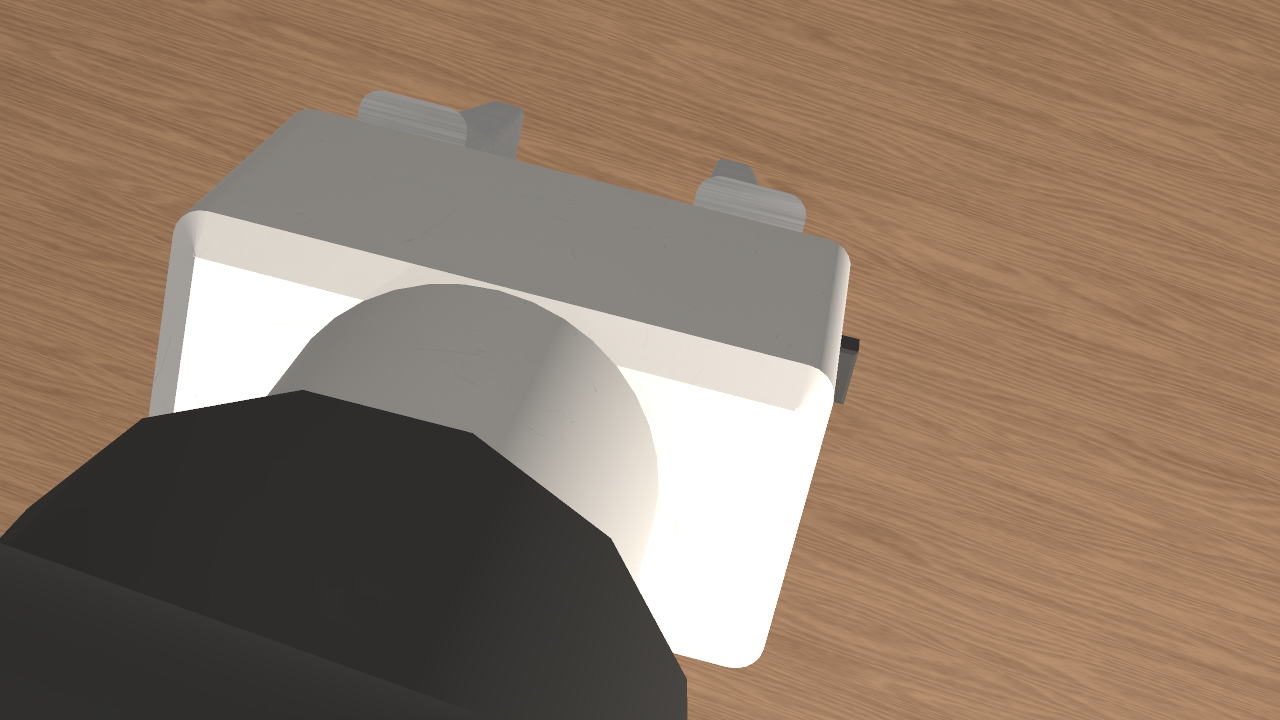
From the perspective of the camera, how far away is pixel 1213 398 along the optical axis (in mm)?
1327

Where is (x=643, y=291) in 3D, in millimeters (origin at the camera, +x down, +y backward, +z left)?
(-9, -256, 0)

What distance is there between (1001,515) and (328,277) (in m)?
1.113

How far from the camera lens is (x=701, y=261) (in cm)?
27.0

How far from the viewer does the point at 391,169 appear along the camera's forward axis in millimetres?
276

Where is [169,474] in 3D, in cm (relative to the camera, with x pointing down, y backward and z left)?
(0.9, -17.0, 3.9)

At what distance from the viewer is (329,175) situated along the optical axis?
0.269 meters

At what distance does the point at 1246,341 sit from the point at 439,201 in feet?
3.741

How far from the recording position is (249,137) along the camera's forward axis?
52.85 inches

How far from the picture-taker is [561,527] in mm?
180

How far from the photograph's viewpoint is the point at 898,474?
1.323 meters

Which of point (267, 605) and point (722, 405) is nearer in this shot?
point (267, 605)

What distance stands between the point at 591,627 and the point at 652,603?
85 millimetres

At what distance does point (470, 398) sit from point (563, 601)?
4.6cm

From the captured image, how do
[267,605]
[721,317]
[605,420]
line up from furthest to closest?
[721,317] → [605,420] → [267,605]

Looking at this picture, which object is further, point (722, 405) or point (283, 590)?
point (722, 405)

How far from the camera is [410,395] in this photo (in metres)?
0.210

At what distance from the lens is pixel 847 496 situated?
1.322 m

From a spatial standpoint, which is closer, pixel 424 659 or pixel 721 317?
pixel 424 659

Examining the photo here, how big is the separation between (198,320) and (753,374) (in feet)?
0.222

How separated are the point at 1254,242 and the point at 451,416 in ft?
3.954

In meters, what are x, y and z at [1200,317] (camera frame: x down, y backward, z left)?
(-0.028, -1.331, -0.363)

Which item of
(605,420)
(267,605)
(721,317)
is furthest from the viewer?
(721,317)
